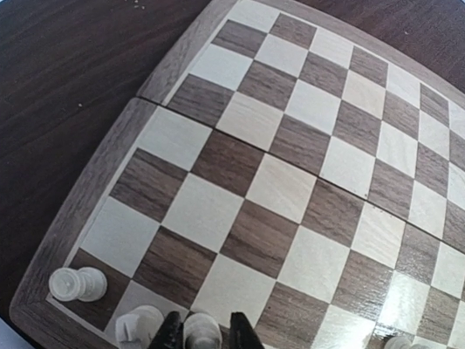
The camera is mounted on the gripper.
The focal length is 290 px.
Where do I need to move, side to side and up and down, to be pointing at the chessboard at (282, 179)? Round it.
Right 4 centimetres, then up 2 centimetres.
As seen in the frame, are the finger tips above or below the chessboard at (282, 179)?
Below.
